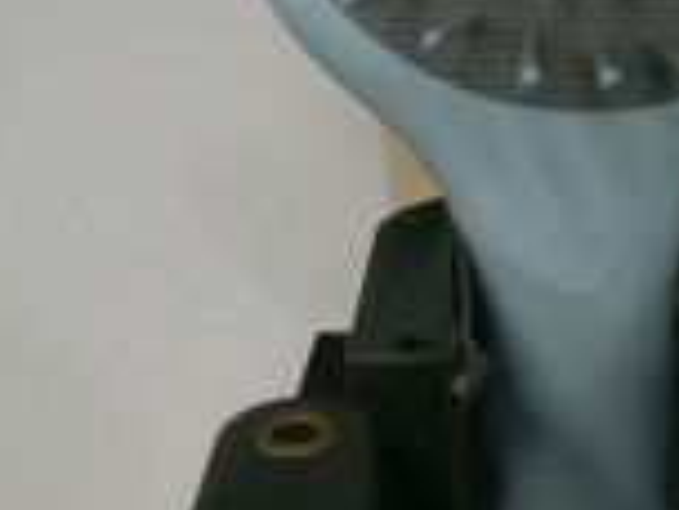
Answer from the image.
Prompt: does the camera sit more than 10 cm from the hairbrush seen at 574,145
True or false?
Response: False.

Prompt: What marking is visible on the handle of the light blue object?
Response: The handle bears a raised curved marking that resembles a smile.

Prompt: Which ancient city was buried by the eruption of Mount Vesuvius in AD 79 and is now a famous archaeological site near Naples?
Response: Pompeii

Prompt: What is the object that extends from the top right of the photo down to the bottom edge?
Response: It appears to be a hairbrush.

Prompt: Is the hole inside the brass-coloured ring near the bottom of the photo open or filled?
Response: The hole appears to be open, with a dark interior.

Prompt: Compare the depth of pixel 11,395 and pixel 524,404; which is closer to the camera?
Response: Pixel 524,404.

